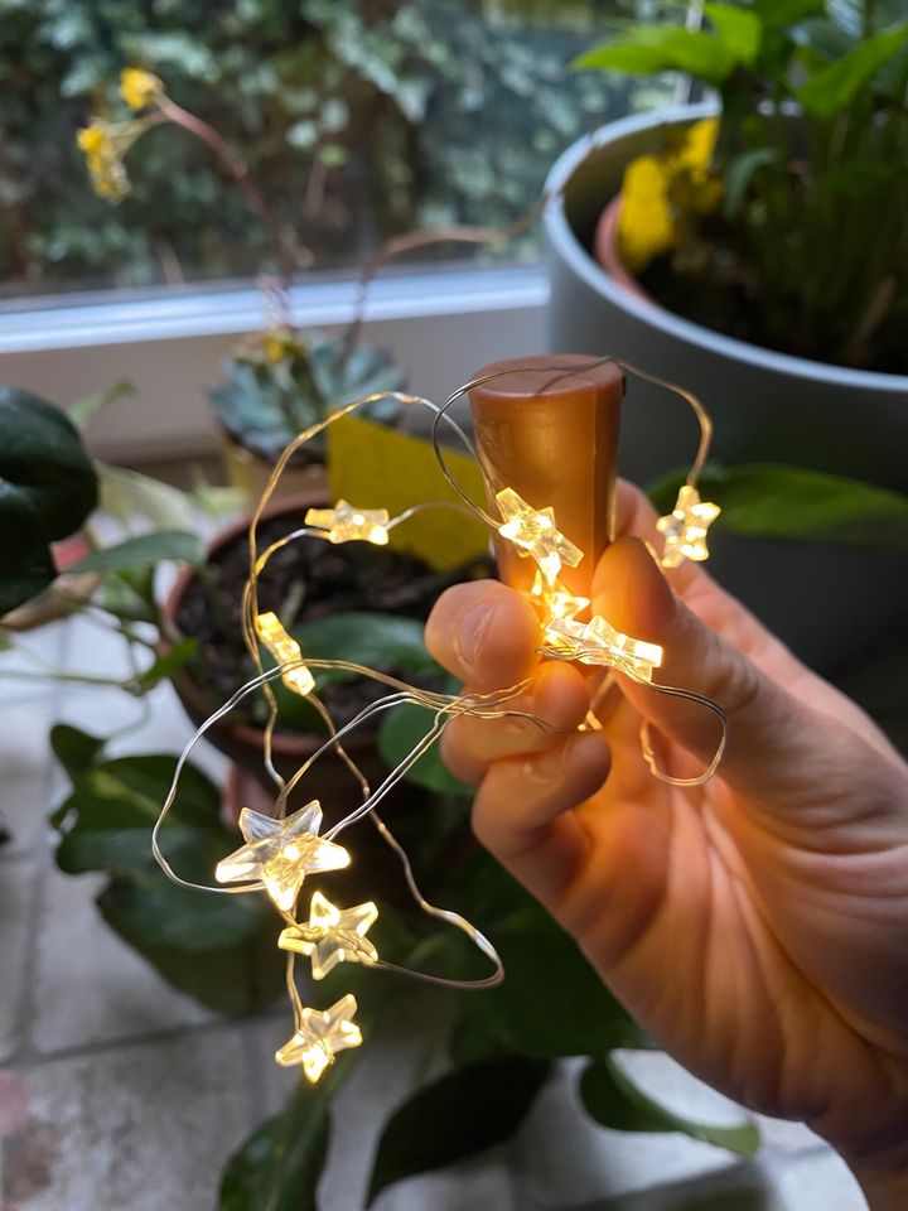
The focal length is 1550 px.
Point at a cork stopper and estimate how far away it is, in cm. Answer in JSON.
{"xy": [552, 452], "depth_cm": 34.2}
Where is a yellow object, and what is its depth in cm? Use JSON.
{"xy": [406, 487], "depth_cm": 51.6}
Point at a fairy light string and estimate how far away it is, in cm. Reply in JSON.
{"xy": [298, 826], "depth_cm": 32.3}
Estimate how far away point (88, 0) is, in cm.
66.0
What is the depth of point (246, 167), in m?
0.710
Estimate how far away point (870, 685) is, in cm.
59.3
